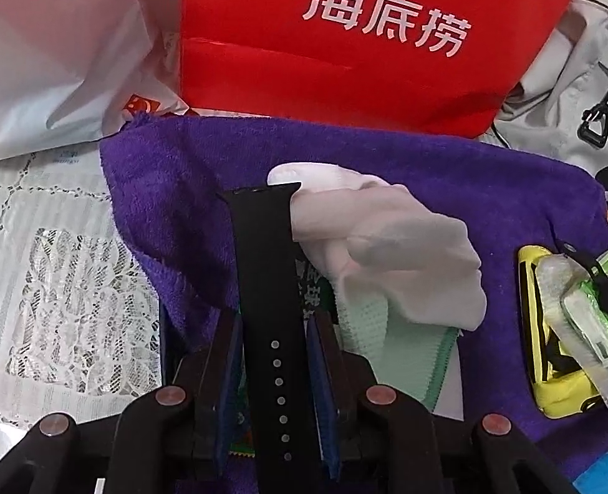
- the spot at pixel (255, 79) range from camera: 8 in
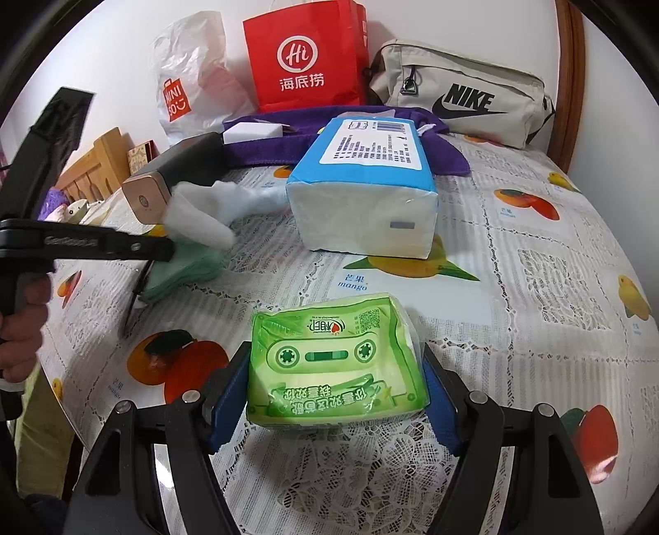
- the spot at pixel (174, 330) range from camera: 6 in
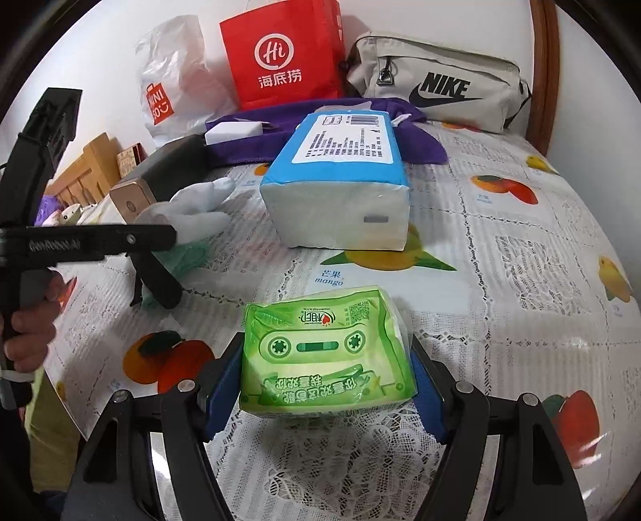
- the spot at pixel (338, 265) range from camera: 6 in
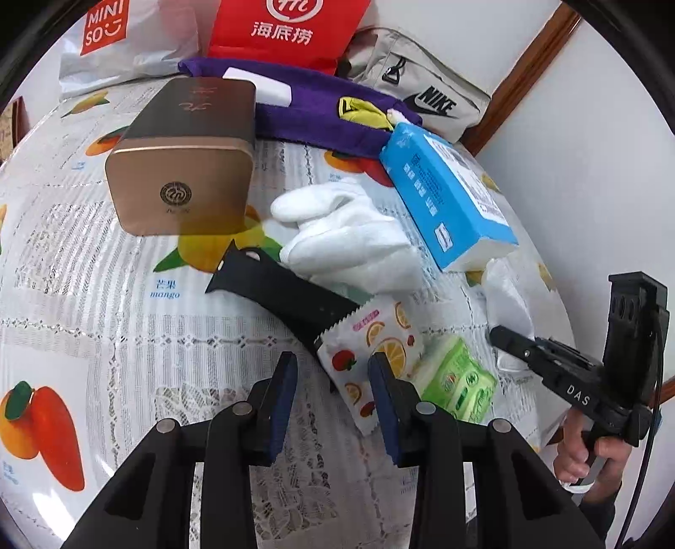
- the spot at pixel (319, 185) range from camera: 6 in
